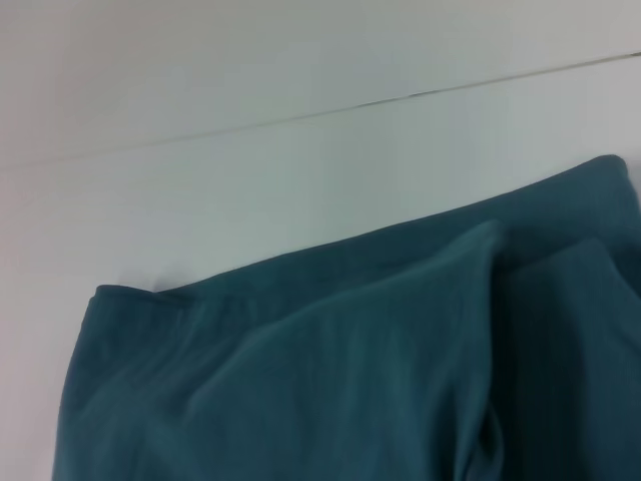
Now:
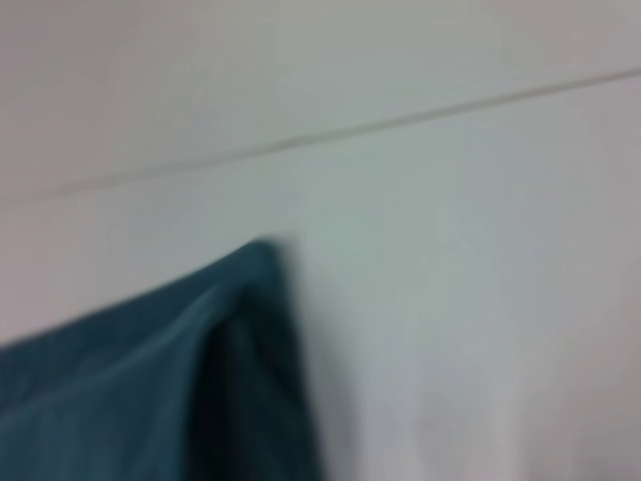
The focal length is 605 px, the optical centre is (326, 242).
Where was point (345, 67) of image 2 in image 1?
out of view
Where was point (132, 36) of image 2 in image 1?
out of view
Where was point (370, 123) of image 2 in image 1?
out of view
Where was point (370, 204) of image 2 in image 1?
out of view
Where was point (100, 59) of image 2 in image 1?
out of view
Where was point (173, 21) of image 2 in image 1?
out of view
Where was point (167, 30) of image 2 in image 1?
out of view
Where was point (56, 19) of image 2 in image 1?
out of view
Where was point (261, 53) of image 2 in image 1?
out of view
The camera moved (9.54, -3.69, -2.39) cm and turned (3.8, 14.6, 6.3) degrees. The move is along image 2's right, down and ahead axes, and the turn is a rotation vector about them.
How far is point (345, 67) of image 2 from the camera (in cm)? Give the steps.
Same point in image 1: out of view, so can't triangulate
Estimated depth ≈ 36.1 cm
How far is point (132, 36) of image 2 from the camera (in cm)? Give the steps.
Same point in image 1: out of view, so can't triangulate
Estimated depth ≈ 44.4 cm
